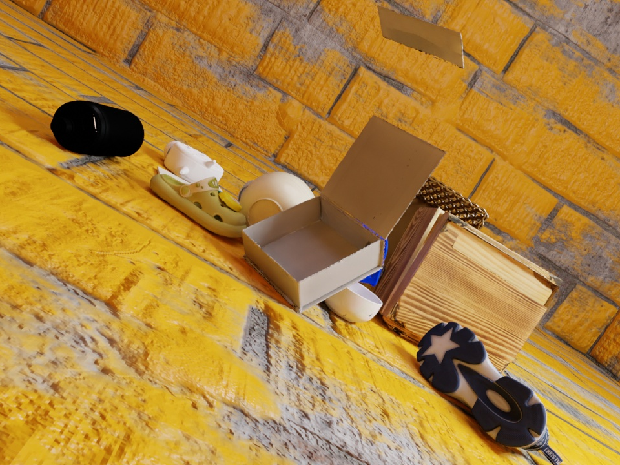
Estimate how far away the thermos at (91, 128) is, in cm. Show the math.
Opposite edges: (50, 124), (144, 136)
Physical span across the view ≈ 16.0 cm
Apparent span = √((144 - 50)² + (136 - 124)²) = 95 px
Focal length ≈ 590 px
Depth = focal length × physical span / apparent span = 590 × 16.0 / 95 = 99.4 cm
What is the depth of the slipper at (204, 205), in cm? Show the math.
Opposite edges: (154, 175), (241, 236)
Physical span across the view ≈ 18.3 cm
Apparent span = √((241 - 154)² + (236 - 175)²) = 106 px
Depth = focal length × physical span / apparent span = 590 × 18.3 / 106 = 101.9 cm
